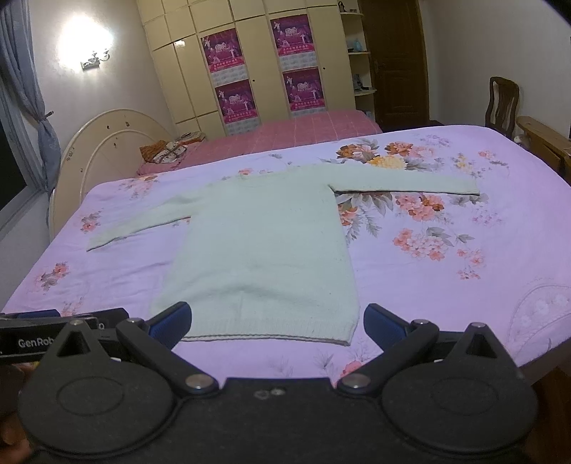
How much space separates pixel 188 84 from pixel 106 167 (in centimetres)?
148.4

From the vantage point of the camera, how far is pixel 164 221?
682mm

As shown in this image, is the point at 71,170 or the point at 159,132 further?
the point at 159,132

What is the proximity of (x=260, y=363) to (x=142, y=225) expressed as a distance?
56.3 centimetres

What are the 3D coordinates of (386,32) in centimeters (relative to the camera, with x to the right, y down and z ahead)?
(129.6, -261.0, 228.4)

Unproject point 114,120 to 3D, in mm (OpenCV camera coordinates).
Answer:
(-1325, -985, 1623)

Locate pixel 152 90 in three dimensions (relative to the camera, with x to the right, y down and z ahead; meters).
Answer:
(-1.363, -1.629, 2.210)

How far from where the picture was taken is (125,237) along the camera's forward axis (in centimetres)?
66.3

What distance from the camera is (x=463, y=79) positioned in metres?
2.04

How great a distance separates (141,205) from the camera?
0.80 metres

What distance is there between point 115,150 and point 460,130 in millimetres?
2175

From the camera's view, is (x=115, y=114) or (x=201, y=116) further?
(x=201, y=116)

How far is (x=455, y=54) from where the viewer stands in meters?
1.94

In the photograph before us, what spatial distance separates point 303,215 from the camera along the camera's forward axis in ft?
1.85

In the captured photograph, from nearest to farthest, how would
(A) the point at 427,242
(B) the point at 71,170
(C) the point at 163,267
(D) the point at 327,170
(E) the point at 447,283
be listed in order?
(E) the point at 447,283 → (A) the point at 427,242 → (C) the point at 163,267 → (D) the point at 327,170 → (B) the point at 71,170

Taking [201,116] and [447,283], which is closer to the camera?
[447,283]

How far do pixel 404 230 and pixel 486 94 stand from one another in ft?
8.90

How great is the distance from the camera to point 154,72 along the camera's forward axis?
7.281 feet

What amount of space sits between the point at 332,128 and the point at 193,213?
151.1 centimetres

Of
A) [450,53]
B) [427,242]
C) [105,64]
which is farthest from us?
[450,53]

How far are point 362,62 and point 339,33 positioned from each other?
2.165 feet

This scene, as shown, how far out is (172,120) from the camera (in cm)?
264.4

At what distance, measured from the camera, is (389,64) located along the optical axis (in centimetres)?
257.5
